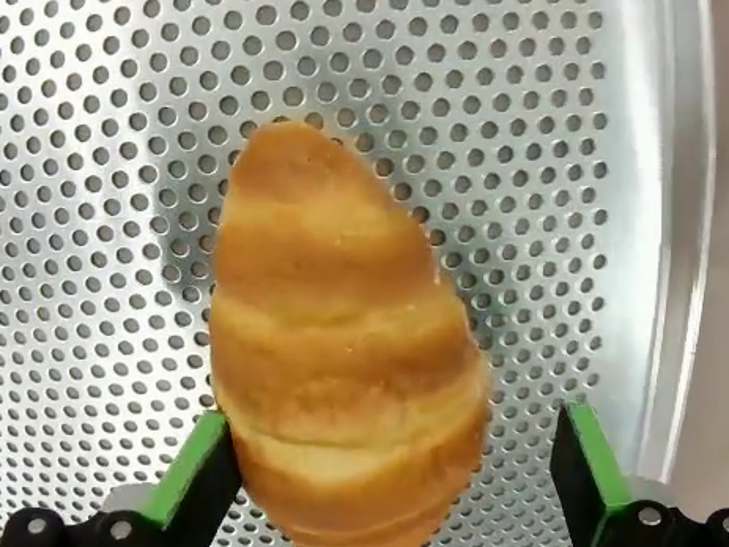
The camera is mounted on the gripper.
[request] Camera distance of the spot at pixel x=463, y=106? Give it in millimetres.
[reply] 140 millimetres
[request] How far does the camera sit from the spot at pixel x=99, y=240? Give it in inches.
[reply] 5.7 inches
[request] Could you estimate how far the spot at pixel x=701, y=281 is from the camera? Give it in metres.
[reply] 0.153 metres
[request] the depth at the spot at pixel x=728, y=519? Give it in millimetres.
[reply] 82 millimetres
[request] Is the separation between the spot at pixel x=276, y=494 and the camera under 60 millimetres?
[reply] Nope
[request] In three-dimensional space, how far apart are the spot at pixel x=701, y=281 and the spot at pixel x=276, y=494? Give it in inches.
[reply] 5.3 inches
